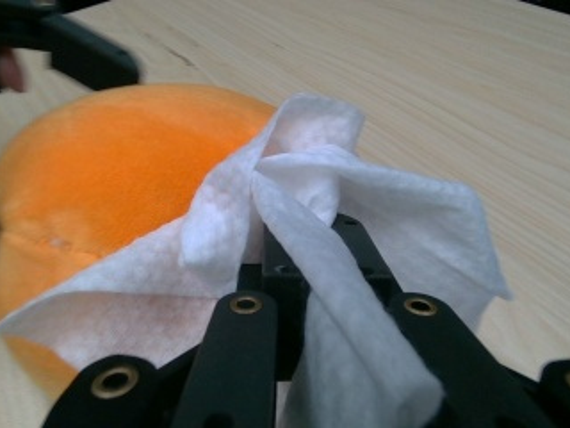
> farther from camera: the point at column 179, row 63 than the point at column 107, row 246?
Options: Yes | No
Yes
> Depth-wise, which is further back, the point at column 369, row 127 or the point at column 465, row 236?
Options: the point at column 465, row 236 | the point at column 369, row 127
the point at column 369, row 127
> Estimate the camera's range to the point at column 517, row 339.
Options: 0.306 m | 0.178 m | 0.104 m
0.178 m
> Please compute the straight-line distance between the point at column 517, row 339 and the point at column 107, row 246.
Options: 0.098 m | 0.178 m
0.178 m
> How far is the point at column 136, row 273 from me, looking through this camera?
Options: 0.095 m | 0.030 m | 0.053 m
0.095 m
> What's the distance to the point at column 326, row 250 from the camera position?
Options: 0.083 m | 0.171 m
0.083 m
